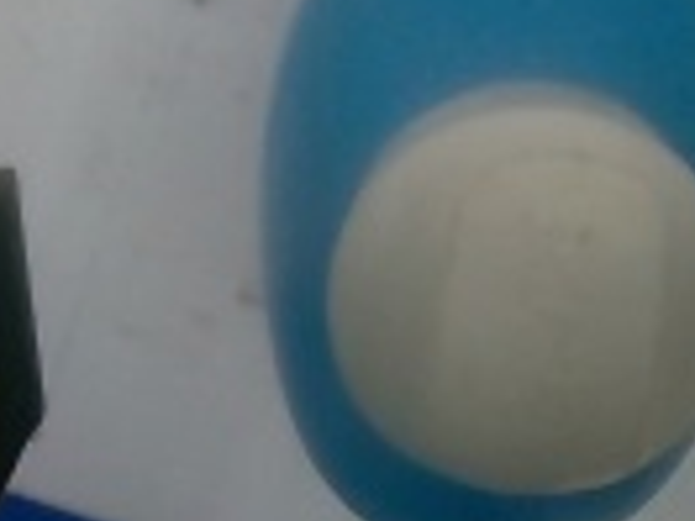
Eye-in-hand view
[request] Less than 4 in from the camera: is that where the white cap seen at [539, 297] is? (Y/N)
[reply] Y
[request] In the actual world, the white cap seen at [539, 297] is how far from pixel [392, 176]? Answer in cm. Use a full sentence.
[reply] The distance separating the white cap seen at [539, 297] and pixel [392, 176] is roughly 1.7 cm.
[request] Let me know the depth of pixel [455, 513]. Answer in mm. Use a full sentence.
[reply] Along the camera's viewing axis, pixel [455, 513] is 120 mm out.
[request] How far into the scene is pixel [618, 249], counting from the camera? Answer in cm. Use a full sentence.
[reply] Looking through the camera, pixel [618, 249] is about 8.1 cm away.
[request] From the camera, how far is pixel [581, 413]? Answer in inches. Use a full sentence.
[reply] The z-distance from the camera to pixel [581, 413] is 3.4 in.
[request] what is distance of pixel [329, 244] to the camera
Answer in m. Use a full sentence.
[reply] Pixel [329, 244] is at a depth of 0.098 m.
